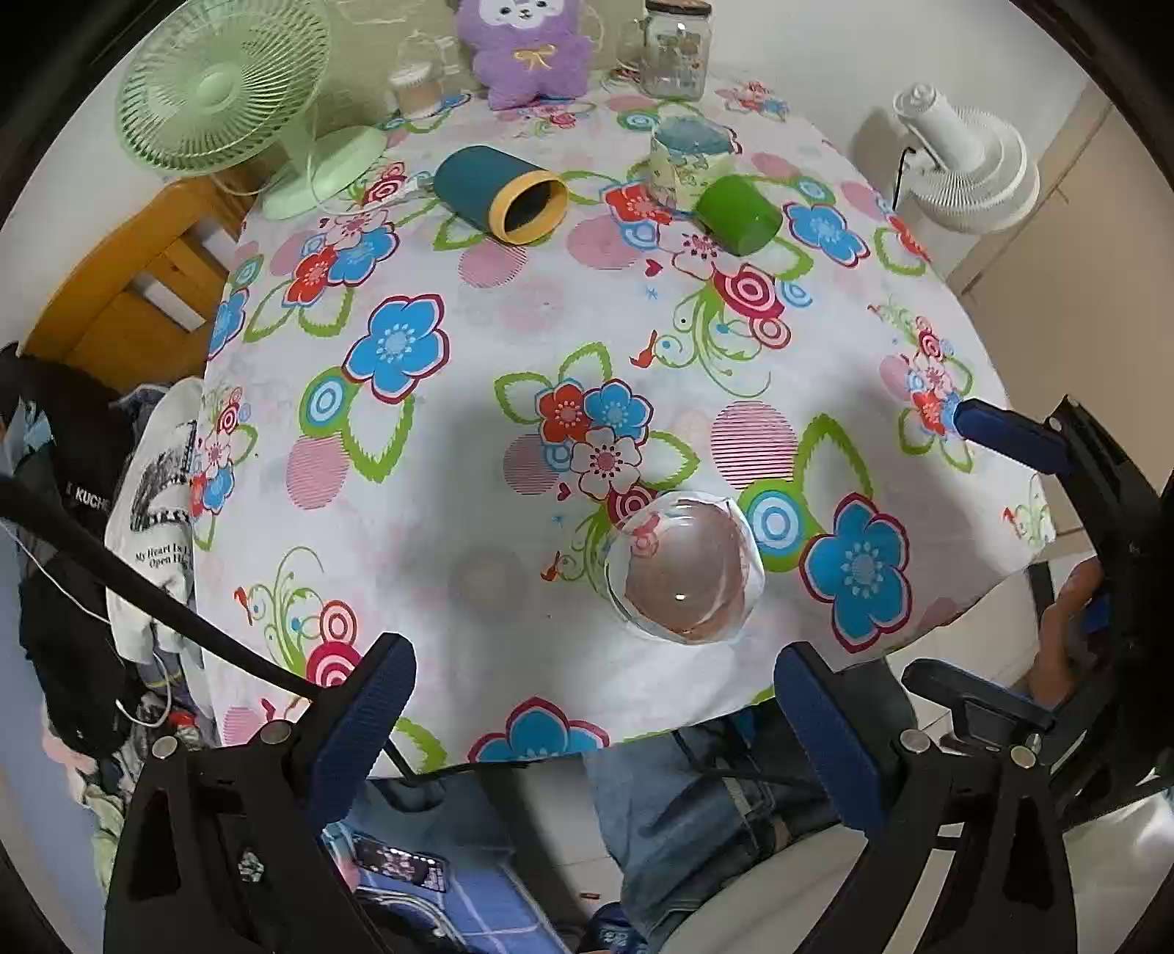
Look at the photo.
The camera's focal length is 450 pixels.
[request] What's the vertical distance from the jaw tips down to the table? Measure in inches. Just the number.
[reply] 4.6
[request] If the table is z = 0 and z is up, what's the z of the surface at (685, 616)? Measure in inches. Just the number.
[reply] 2.7
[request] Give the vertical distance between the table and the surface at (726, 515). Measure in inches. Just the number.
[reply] 2.9
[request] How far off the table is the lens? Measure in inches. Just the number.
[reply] 10.0
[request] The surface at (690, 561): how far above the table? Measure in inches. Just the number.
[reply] 2.8
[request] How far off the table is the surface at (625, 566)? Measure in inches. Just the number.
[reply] 3.0
